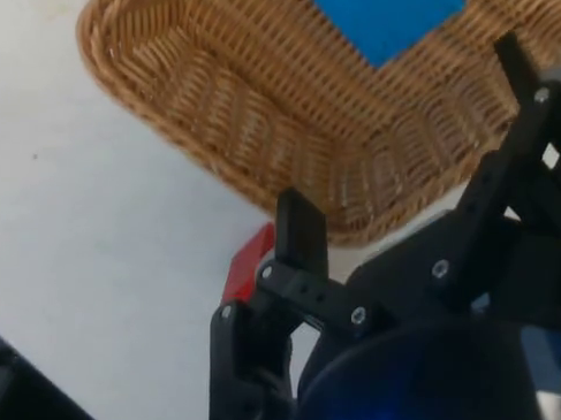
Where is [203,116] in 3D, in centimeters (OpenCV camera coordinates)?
(-4.1, -5.0, 37.9)

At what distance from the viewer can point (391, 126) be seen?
1.310 ft

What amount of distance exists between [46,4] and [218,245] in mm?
196

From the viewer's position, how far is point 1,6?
15.92 inches

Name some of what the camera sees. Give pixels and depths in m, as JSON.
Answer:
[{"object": "basket", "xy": [222, 99], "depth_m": 0.389}]

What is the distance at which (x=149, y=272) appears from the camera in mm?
540

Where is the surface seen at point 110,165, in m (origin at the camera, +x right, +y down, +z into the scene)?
(-0.112, -0.030, 0.472)

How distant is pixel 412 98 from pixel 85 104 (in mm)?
200

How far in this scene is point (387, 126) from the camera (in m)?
0.400

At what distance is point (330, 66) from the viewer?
0.383 meters

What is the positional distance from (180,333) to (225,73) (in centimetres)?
26.7

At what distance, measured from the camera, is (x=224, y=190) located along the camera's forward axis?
1.549 ft

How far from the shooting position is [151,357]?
0.614 meters

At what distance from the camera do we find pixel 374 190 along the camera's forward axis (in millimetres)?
395

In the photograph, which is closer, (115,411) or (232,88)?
(232,88)

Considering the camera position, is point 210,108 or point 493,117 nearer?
point 493,117

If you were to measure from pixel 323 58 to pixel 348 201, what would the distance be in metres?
0.082
